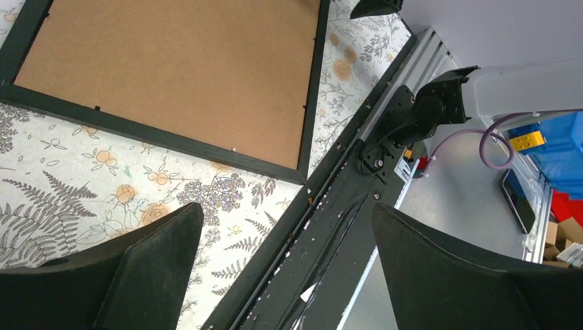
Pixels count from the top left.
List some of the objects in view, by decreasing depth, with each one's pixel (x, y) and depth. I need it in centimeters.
1. blue plastic bin: [560, 159]; 76.6 cm
2. yellow plastic part: [521, 143]; 73.9 cm
3. black smartphone: [513, 192]; 69.7 cm
4. black picture frame: [18, 42]; 27.5 cm

